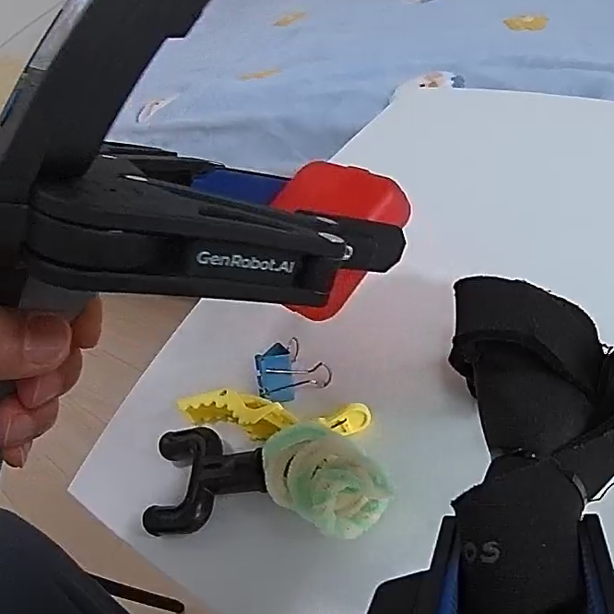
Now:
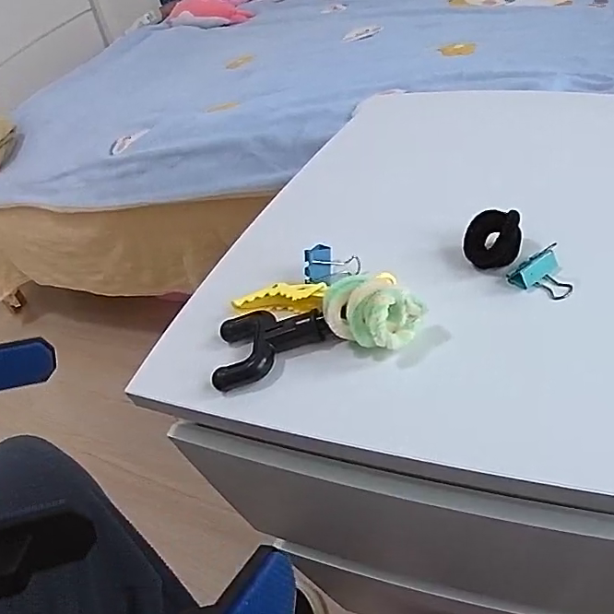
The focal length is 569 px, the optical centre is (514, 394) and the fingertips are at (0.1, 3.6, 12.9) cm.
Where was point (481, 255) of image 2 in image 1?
[486, 398]
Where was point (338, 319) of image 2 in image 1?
[279, 483]
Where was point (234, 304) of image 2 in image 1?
[178, 407]
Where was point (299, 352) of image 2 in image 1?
[243, 499]
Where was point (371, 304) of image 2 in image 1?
[315, 481]
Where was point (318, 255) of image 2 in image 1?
[273, 363]
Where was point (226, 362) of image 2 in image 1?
[160, 497]
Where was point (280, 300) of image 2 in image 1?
[228, 416]
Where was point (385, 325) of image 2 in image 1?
[334, 512]
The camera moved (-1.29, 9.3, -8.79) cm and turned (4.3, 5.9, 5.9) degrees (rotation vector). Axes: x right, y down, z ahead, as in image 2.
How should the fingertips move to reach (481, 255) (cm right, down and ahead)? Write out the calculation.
In image 1: (486, 398)
Lens distortion: small
Corrected for the turn = (486, 398) rotated by (-4.3, -5.9, -5.9) degrees = (429, 447)
Parallax in y = 447 - 255 = 192 px
Pixels from centre = 447 - 394 = 53 px
Depth = (focal length * move down - pixels from centre * move ahead) / parallax = (569 * 9.3 - 53 * (-8.79)) / 192 = (5291.7 - (-465.87)) / 192 = 5757.57 / 192 = 30.0 cm
Right of the camera ~ -1.8 cm
Down from the camera ~ -7.5 cm
From the fingertips = (right, down, depth) - fingertips = (-1.8, -7.5, 30.0) - (0.1, 3.6, 12.9) = (-1.9, -11.1, 17.1) cm
Would the fingertips close on that exact spot? no
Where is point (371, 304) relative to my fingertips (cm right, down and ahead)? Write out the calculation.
In image 1: (315, 481)
Lens distortion: small
Corrected for the turn = (315, 481) rotated by (-4.3, -5.9, -5.9) degrees = (256, 554)
Parallax in y = 554 - 304 = 250 px
Pixels from centre = 554 - 394 = 160 px
Depth = (focal length * move down - pixels from centre * move ahead) / parallax = (569 * 9.3 - 160 * (-8.79)) / 250 = (5291.7 - (-1406.4)) / 250 = 6698.1 / 250 = 26.8 cm
Right of the camera ~ -7.0 cm
Down from the camera ~ -4.4 cm
From the fingertips = (right, down, depth) - fingertips = (-7.0, -4.4, 26.8) - (0.1, 3.6, 12.9) = (-7.1, -8.0, 13.9) cm
Would the fingertips close on that exact spot? no
